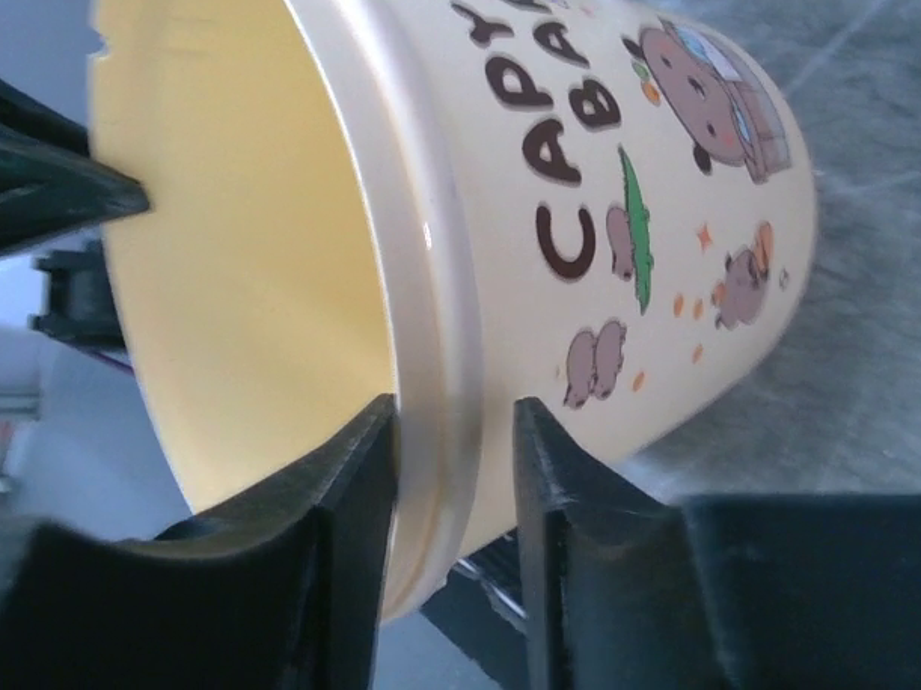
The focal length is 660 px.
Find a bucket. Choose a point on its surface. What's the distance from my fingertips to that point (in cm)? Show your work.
Where the fingertips would meet: at (460, 407), depth ~ 14.9 cm
Bucket: at (471, 163), depth ~ 13.6 cm
Ahead = object depth - fingertip depth = 13.6 - 14.9 = -1.3 cm
Right of the fingertips ~ 0.3 cm
Down from the fingertips ~ -5.2 cm
Straight-line distance = sqrt(ahead**2 + right**2 + down**2) = sqrt((-1.3)**2 + 0.3**2 + (-5.2)**2) = 5.4 cm
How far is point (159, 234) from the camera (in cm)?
28.2
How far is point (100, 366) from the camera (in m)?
0.742
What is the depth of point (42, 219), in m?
0.274
